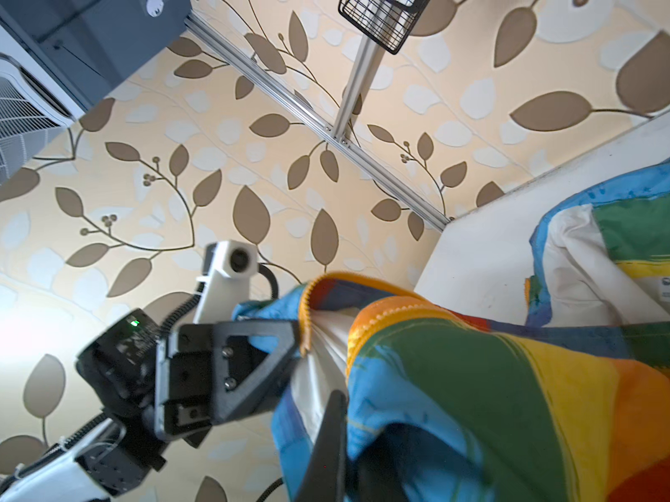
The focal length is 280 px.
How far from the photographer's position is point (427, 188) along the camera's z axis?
0.80 m

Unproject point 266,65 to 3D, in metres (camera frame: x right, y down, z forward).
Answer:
(-0.195, -0.501, 0.811)

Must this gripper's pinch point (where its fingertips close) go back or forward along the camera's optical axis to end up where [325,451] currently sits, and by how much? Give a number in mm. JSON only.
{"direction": "back", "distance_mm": 28}

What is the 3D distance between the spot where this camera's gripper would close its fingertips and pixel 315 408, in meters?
0.08

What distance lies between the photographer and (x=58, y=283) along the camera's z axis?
0.67 metres

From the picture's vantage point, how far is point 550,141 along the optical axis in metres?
0.49

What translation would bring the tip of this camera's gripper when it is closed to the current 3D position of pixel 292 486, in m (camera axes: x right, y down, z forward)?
(-0.027, 0.075, 0.066)

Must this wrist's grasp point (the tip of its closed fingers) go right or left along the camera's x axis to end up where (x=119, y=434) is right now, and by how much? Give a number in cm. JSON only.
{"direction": "left", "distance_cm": 20.2}

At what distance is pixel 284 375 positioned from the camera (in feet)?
0.71

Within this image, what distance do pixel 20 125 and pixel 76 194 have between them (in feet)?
5.52

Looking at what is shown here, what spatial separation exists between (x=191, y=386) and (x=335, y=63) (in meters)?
0.67

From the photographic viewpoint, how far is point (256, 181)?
800mm

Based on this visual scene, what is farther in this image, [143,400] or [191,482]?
[191,482]

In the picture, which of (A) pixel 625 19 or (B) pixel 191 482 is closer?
(A) pixel 625 19

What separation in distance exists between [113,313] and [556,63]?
972 mm

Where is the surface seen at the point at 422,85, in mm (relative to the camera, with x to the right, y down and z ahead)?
(181, -318, 561)

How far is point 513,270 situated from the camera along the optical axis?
1.440 feet

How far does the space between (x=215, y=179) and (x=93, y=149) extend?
0.937ft

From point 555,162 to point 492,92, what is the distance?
0.18 m

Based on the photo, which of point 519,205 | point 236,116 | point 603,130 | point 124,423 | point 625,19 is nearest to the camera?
point 124,423

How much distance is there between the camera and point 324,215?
82.2cm

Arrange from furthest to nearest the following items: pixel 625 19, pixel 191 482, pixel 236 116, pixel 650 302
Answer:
pixel 236 116 > pixel 191 482 > pixel 625 19 > pixel 650 302

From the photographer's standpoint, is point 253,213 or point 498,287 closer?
point 498,287

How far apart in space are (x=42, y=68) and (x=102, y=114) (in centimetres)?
155.1

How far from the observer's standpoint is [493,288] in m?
0.46

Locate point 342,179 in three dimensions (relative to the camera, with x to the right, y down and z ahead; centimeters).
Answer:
(2.7, -20.6, 85.4)

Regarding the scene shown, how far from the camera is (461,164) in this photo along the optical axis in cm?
65.7
